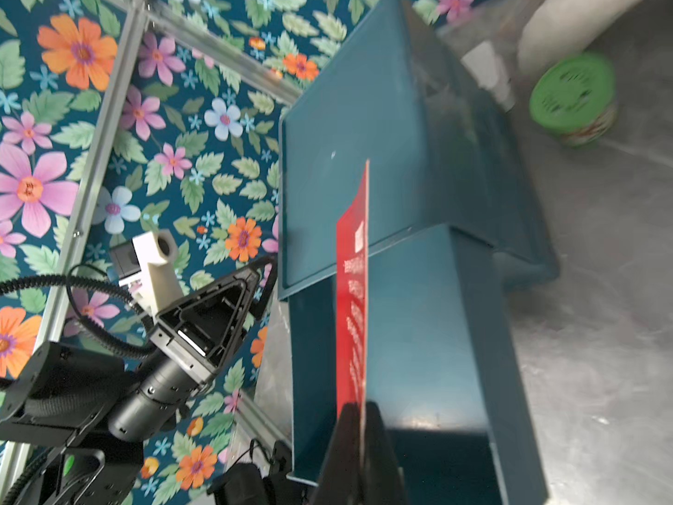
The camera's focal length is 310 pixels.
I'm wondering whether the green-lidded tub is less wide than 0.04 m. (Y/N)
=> N
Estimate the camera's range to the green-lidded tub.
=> I'd say 0.294 m.
